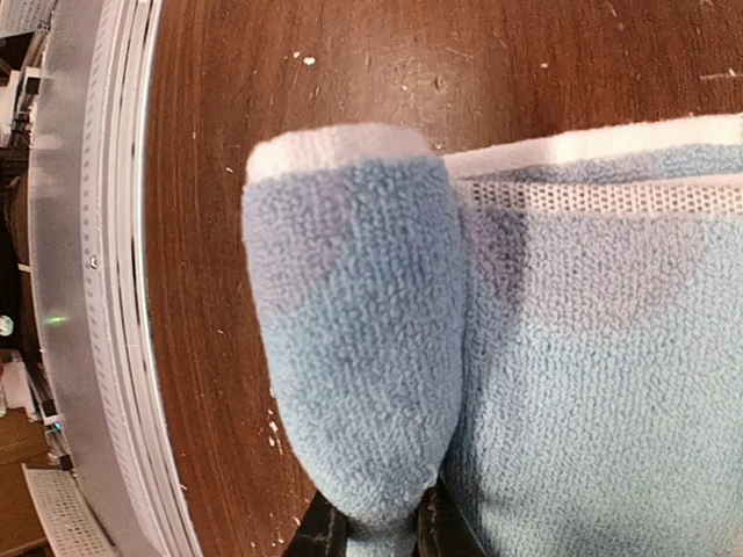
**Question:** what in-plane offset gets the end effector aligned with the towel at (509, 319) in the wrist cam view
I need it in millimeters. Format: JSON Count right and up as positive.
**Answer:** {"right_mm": 25, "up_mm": 48}

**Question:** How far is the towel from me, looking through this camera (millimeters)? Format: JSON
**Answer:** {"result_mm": 77}

